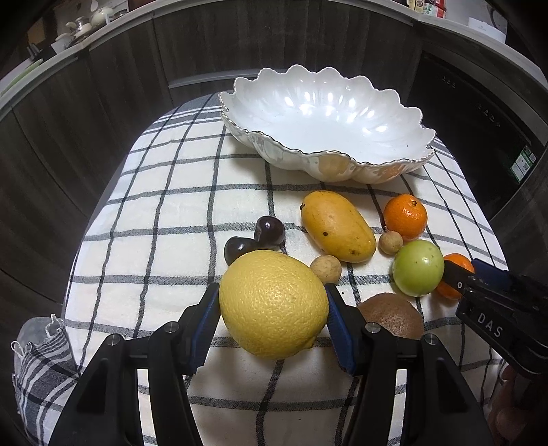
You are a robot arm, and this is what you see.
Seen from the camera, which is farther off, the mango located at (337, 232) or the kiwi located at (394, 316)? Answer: the mango
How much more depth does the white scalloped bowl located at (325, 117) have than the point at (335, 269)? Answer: 14.6 cm
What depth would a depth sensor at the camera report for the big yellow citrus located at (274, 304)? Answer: 8.6 cm
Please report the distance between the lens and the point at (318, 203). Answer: 17.0 cm
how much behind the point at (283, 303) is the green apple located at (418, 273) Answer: 4.7 cm
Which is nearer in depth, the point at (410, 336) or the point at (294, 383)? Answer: the point at (410, 336)
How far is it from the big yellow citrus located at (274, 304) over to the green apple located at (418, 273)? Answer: 12.3 cm
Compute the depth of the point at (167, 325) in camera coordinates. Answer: 7.2 cm
